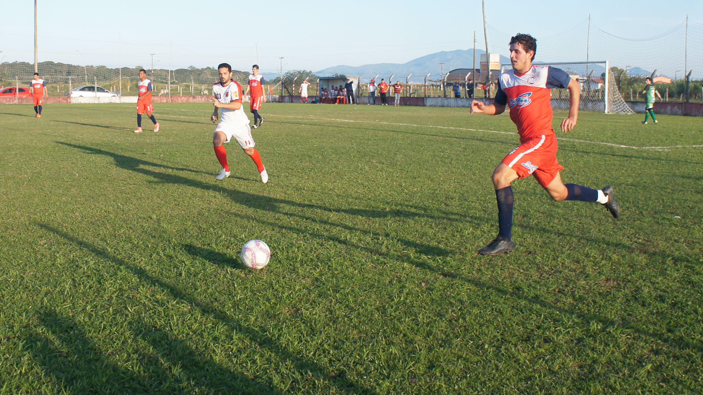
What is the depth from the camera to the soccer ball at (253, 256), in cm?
454.3
